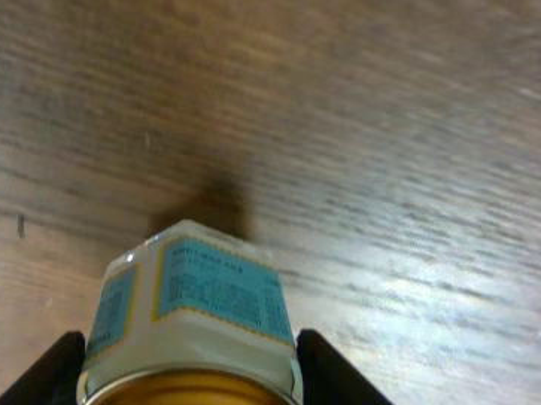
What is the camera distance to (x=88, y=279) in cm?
12.4

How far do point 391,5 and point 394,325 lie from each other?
0.09 m

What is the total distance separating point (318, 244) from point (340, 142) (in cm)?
2.8

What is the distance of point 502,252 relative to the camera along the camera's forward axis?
13.4 centimetres

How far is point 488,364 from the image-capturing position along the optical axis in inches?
6.16

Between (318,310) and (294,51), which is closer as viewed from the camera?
(294,51)

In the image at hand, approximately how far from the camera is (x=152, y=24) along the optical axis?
0.09 m

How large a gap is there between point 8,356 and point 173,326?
0.09m

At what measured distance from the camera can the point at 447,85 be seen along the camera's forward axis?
0.355ft

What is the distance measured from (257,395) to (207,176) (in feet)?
0.18

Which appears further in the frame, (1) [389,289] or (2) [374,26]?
(1) [389,289]

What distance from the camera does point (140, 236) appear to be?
0.12 m

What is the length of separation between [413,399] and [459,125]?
0.305ft

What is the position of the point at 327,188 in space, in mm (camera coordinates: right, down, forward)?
(13, -3, 118)

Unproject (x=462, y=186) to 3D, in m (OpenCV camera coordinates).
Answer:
(0.045, -0.004, 0.122)

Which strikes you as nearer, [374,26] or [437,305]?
[374,26]

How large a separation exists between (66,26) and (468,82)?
84 millimetres

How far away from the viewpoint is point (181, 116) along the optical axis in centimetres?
10.4

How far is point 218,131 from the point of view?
0.11m

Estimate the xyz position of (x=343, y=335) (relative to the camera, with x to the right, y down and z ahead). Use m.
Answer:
(0.020, 0.038, 0.144)

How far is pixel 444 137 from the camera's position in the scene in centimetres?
11.4
